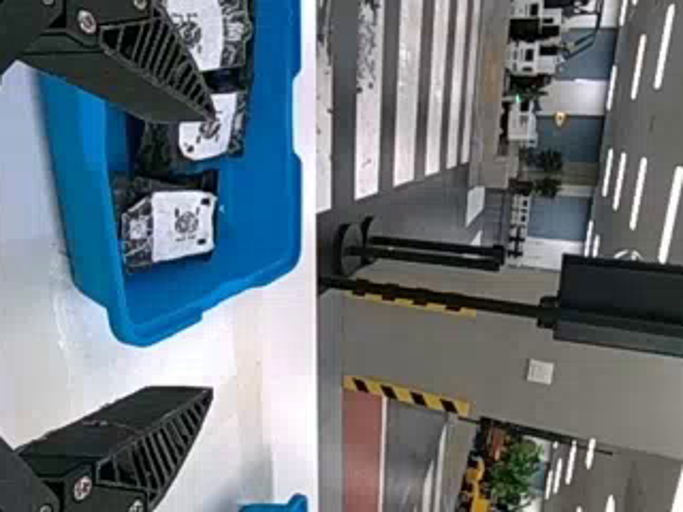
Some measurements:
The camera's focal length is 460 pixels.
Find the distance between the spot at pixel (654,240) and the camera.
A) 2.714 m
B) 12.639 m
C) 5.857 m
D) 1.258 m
C
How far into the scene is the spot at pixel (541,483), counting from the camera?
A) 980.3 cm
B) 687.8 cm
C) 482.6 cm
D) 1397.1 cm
A
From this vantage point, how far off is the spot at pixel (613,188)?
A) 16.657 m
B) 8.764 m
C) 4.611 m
B
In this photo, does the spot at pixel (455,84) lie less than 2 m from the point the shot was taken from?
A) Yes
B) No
B
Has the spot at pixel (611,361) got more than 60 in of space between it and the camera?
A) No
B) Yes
B
